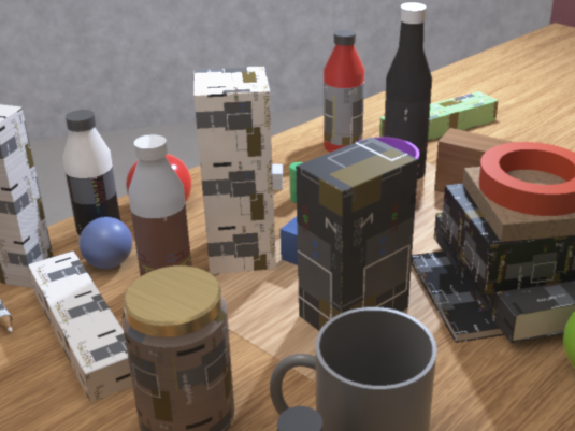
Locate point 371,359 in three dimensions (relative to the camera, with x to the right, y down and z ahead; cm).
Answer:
(7.0, 12.0, 63.1)

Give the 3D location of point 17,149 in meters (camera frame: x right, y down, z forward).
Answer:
(-0.268, -0.066, 0.767)

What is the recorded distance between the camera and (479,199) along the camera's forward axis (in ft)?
2.436

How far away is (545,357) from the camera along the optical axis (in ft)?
2.330

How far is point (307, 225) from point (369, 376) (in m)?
0.150

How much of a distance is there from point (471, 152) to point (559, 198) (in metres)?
0.257

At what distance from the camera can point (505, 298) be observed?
0.716m

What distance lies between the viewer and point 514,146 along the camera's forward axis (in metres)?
0.767

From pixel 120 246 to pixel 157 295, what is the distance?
0.834ft

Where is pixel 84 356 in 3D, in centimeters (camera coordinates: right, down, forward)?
(-17.8, 12.4, 68.2)

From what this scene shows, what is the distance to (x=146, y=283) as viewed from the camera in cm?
60.3

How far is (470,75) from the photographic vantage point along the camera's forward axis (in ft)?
4.413

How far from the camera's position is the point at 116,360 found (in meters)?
0.676

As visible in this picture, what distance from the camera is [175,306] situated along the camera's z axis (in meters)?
0.577

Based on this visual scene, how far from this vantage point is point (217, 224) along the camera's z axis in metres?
0.807

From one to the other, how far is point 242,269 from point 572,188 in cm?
36.0
